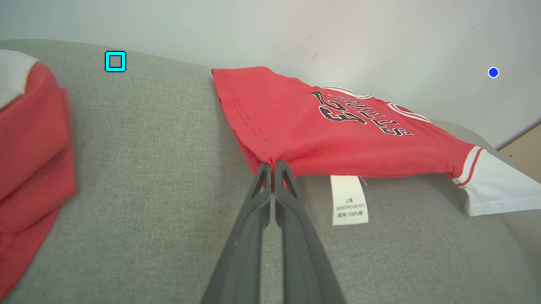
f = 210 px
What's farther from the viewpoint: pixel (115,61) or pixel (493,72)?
Probably pixel (493,72).
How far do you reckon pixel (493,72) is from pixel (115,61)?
They're about 100.3 cm apart.
